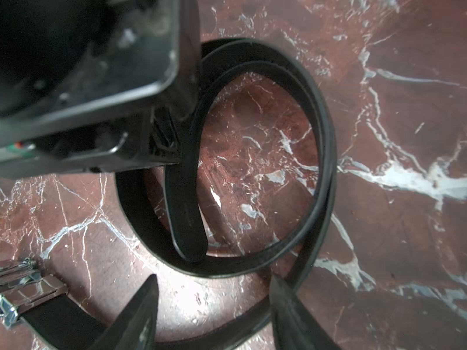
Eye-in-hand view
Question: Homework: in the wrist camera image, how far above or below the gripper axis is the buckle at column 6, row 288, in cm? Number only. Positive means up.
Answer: -6.8

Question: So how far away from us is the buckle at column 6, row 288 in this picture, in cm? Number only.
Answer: 16.6

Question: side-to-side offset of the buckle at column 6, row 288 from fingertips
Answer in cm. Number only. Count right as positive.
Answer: -17.5

